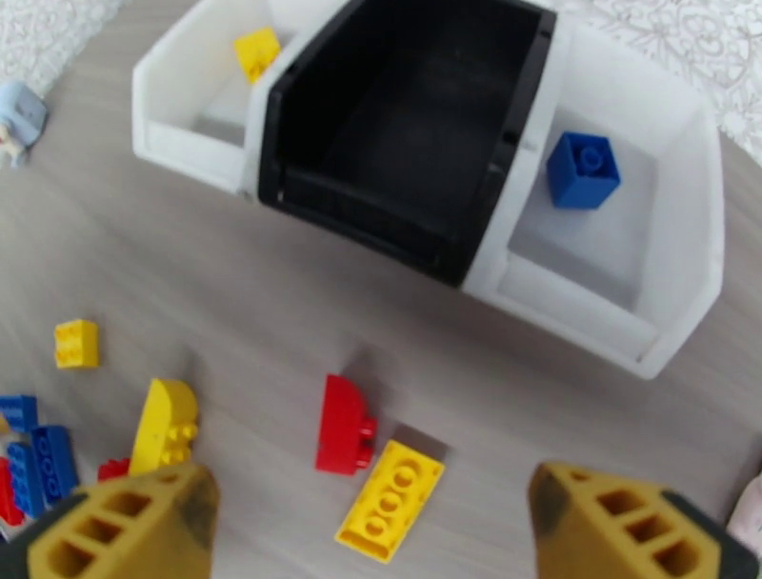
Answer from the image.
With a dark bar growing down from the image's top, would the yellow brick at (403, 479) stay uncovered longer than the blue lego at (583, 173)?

yes

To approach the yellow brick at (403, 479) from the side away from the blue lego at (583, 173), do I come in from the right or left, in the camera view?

left

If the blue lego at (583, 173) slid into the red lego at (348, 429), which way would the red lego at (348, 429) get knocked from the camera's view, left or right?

left

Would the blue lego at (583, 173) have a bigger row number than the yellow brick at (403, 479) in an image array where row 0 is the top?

no

